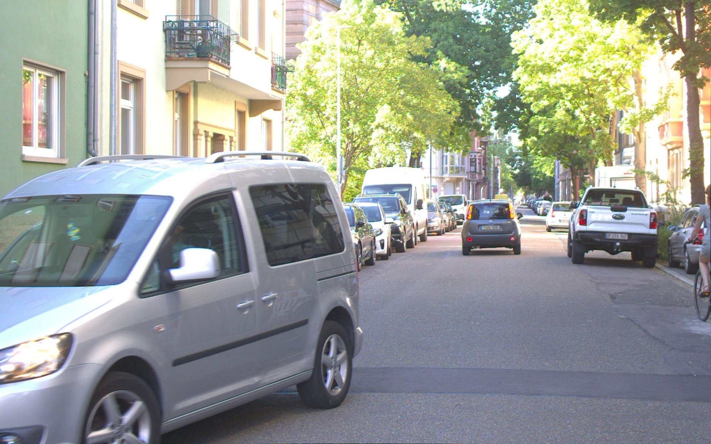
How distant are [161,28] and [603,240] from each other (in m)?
11.1

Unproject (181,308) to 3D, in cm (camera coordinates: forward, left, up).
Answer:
(713, 96, -51)

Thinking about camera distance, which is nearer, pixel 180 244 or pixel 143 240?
pixel 180 244

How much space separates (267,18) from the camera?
33707mm

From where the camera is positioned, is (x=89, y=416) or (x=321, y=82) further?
(x=321, y=82)

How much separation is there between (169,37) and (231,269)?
21.1 meters

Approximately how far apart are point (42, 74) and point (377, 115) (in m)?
38.1

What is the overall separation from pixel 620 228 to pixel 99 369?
77.4 feet

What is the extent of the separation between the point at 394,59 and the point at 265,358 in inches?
2184

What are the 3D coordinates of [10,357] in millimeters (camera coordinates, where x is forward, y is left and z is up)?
(6311, 1702, -695)

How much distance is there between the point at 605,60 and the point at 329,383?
38922 millimetres

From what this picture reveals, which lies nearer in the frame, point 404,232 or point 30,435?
point 30,435

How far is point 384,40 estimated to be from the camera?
59.0m

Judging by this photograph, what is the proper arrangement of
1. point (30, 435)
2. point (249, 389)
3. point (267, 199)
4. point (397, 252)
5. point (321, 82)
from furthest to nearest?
1. point (321, 82)
2. point (397, 252)
3. point (267, 199)
4. point (249, 389)
5. point (30, 435)

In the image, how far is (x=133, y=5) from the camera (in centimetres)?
2500

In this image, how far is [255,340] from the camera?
25.8 feet

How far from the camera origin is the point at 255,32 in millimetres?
32075

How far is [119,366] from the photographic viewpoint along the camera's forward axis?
21.4 feet

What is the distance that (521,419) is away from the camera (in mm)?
8882

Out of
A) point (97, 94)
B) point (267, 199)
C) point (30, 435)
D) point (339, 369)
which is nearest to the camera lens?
point (30, 435)

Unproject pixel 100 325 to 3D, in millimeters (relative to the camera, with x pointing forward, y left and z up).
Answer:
(6547, 1301, -556)

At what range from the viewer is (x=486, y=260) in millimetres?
31034

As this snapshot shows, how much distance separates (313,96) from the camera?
59.8 metres
